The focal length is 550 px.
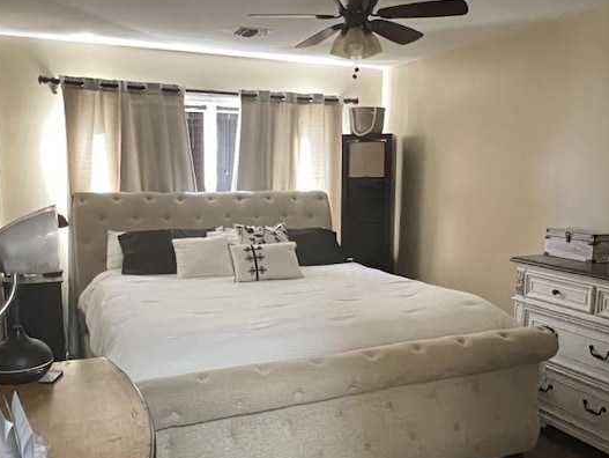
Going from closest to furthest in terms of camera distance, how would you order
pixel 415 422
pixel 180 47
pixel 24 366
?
1. pixel 24 366
2. pixel 415 422
3. pixel 180 47

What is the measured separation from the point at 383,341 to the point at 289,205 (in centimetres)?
242

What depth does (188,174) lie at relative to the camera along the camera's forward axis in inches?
179

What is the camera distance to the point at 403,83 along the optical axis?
16.6 ft

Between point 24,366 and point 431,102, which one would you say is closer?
point 24,366

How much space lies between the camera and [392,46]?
14.1ft

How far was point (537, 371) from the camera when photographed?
2.66 meters

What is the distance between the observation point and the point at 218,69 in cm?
468

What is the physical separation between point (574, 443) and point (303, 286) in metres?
1.72

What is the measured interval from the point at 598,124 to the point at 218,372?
262 cm

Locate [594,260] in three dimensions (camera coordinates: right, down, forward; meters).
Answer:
(1.62, 0.18, 3.05)

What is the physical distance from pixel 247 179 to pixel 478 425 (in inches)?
115

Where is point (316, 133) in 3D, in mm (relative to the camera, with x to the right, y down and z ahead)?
(105, -860, 4991)

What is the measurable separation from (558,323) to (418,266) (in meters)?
1.93

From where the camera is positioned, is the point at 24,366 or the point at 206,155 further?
the point at 206,155

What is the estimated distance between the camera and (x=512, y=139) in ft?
12.7

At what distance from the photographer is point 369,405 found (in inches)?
92.1

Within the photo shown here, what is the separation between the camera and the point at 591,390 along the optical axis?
9.27 feet

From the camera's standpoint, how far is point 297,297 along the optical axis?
300 cm

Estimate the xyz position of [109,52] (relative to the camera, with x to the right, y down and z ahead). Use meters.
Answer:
(-1.51, -1.36, 4.30)

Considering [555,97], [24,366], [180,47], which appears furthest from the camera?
[180,47]

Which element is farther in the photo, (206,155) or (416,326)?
(206,155)

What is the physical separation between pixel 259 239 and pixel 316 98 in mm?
1637
